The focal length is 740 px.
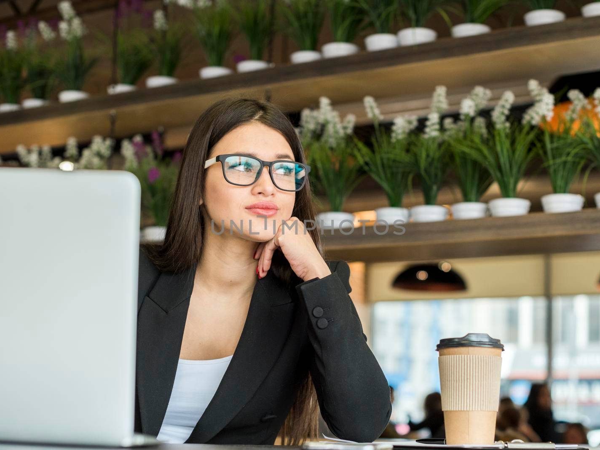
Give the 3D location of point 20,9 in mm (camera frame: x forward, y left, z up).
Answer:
(5876, 2225, 1716)

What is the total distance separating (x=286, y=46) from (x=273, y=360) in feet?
14.2

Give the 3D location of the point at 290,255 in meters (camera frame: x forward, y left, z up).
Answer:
(1.48, 0.02, -0.06)

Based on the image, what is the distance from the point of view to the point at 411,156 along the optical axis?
10.0 feet

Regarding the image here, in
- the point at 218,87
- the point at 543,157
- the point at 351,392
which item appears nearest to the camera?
the point at 351,392

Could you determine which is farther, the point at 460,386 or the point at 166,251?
the point at 166,251

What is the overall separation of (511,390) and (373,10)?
779 cm

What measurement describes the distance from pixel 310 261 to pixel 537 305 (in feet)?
28.9

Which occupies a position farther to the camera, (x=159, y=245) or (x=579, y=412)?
(x=579, y=412)

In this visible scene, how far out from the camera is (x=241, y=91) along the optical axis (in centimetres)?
312

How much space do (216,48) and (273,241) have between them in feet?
7.19

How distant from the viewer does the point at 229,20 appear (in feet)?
11.7

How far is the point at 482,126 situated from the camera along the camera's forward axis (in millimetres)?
2937

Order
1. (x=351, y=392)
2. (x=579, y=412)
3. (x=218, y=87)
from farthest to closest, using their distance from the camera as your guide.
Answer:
(x=579, y=412) > (x=218, y=87) > (x=351, y=392)

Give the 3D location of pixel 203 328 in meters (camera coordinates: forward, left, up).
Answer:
(1.64, 0.22, -0.23)

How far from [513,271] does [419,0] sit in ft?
23.6

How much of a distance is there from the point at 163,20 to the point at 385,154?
57.3 inches

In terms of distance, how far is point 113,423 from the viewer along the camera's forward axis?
78cm

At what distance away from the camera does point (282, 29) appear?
3.37 metres

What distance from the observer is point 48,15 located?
5486 millimetres

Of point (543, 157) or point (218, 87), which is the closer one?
point (543, 157)

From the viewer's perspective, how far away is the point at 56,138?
420 centimetres

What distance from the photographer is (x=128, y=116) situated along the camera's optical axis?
3.81 metres
